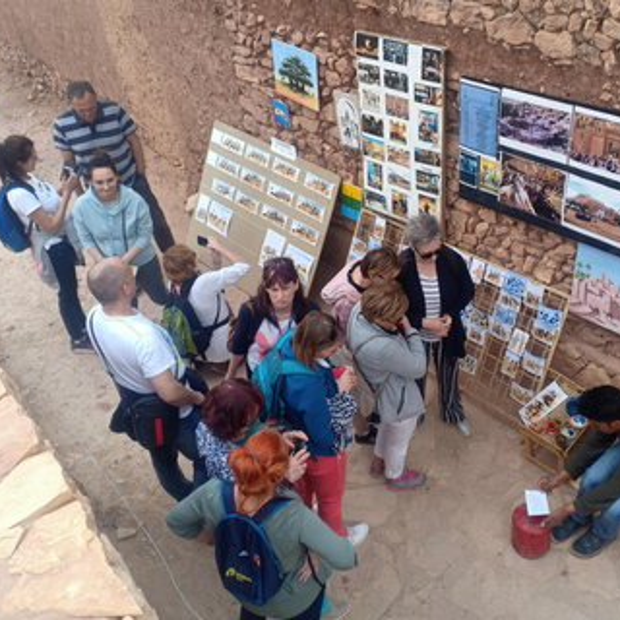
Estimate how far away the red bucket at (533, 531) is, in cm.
437.1
